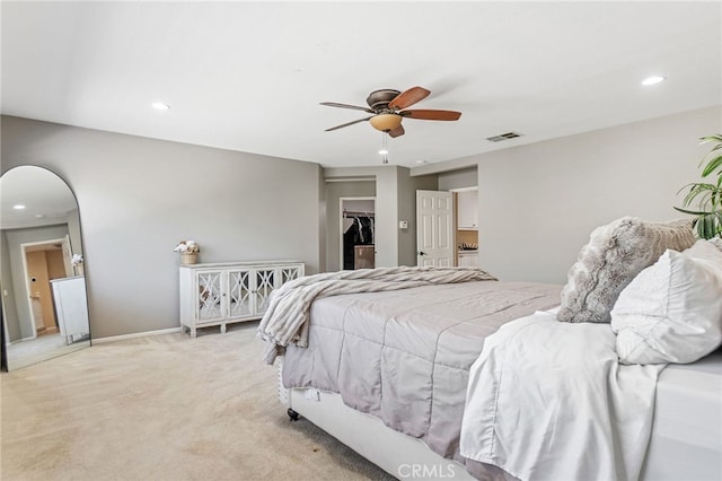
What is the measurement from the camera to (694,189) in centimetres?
316

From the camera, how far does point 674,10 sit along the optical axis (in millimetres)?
2006

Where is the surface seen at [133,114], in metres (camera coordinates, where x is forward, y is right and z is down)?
(3.55, -2.22, -1.23)

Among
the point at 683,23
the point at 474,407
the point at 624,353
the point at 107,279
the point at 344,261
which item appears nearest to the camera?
the point at 624,353

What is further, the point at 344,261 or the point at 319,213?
the point at 344,261

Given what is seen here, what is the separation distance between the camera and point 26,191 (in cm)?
352

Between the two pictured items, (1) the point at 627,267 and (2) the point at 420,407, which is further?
(2) the point at 420,407

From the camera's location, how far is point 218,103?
328 centimetres

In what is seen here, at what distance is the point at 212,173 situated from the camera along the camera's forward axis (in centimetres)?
482

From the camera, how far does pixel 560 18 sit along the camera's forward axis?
206cm

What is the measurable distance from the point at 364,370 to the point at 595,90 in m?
3.07

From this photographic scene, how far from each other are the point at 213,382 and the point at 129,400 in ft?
1.83

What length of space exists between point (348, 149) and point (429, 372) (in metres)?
4.01

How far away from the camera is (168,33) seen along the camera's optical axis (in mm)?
2174

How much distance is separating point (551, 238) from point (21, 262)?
566 cm

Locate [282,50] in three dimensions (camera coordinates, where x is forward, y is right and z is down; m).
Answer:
(2.37, -0.51, -1.24)

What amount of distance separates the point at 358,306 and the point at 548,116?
3138 mm

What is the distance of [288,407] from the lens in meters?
2.23

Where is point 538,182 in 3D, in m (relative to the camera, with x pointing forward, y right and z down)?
(4.69, 2.30, -0.75)

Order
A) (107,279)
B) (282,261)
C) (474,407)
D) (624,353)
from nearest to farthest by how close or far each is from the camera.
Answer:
(624,353)
(474,407)
(107,279)
(282,261)

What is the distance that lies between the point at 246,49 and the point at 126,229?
9.63ft

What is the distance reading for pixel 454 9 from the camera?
1.98 m

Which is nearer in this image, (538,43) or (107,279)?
(538,43)
